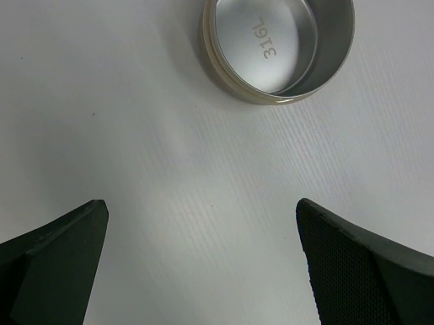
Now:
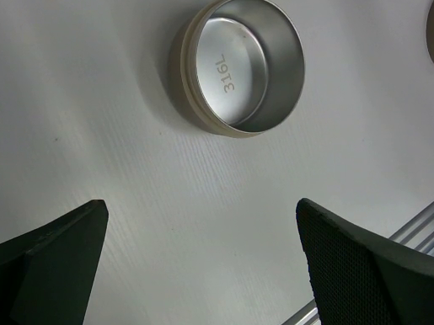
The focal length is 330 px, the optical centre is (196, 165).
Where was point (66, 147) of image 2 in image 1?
[105, 125]
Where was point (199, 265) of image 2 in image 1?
[247, 246]
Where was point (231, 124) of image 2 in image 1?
[273, 92]
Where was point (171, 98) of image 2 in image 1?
[206, 70]
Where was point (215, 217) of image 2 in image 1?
[263, 195]
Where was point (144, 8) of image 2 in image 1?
out of view
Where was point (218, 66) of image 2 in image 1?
[256, 30]
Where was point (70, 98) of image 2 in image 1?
[105, 78]
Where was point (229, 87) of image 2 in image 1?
[270, 52]
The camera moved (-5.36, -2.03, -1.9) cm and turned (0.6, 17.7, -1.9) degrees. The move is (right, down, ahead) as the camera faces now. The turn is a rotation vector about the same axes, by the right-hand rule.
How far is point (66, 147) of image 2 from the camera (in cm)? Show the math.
In image 1: (105, 125)
Lens distortion: small
With the camera's turn undone = (105, 125) rotated by (-0.6, -17.7, 1.9) degrees = (-17, 117)
Disparity in x = -17 - 66 = -83 px
Pixels from centre = -17 - 196 = -213 px
Depth = (focal length * move right - pixels from centre * move ahead) / disparity = (330 * (-5.36) - (-213) * (-1.9)) / (-83) = (-1768.8 - 404.7) / (-83) = -2173.5 / (-83) = 26.2 cm
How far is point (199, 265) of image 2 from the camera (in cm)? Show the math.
In image 1: (247, 246)
Lens distortion: small
With the camera's turn undone = (247, 246) rotated by (-0.6, -17.7, 1.9) degrees = (141, 250)
Disparity in x = 141 - 199 = -58 px
Pixels from centre = 141 - 196 = -55 px
Depth = (focal length * move right - pixels from centre * move ahead) / disparity = (330 * (-5.36) - (-55) * (-1.9)) / (-58) = (-1768.8 - 104.5) / (-58) = -1873.3 / (-58) = 32.3 cm
